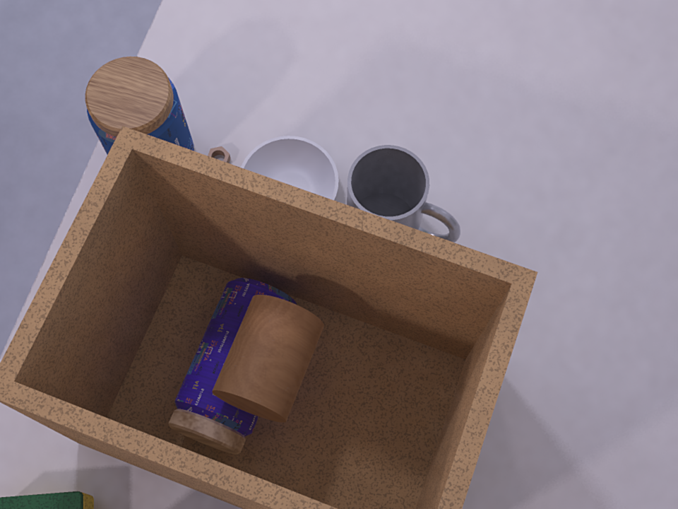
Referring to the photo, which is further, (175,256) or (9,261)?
(9,261)

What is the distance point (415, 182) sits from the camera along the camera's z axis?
2.569ft

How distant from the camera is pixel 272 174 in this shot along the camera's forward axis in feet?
2.779

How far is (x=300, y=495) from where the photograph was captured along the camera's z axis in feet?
1.767

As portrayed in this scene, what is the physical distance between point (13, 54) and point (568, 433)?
148.1 centimetres

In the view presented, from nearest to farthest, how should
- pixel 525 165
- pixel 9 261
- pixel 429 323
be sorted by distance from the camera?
1. pixel 429 323
2. pixel 525 165
3. pixel 9 261

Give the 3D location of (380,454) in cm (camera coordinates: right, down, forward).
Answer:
(3.5, 17.0, 76.1)

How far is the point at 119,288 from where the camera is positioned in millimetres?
689

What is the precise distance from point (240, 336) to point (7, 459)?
0.812 ft

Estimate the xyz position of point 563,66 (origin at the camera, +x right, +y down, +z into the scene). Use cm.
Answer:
(22.3, -18.7, 89.3)

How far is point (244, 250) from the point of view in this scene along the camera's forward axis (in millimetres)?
735

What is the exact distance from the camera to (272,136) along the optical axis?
86.5 cm

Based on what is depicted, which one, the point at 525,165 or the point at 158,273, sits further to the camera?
the point at 525,165

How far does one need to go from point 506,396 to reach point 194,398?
0.270 meters

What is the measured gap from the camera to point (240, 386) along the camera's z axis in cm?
65.7

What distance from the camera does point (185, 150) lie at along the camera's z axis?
0.616 metres

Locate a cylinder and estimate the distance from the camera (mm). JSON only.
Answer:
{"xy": [269, 358], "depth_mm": 665}

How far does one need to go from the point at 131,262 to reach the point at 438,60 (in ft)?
1.262
